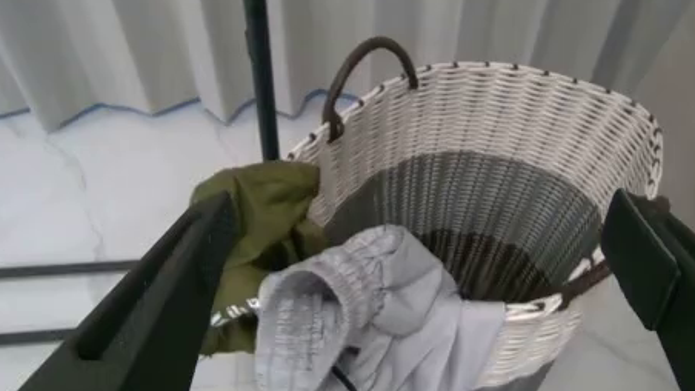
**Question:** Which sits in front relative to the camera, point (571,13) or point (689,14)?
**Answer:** point (689,14)

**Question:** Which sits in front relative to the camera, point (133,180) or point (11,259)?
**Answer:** point (11,259)

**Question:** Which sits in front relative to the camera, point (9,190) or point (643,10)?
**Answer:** point (9,190)

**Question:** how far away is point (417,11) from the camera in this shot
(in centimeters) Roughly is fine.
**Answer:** 122

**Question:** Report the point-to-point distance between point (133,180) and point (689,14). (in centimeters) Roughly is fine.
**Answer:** 127

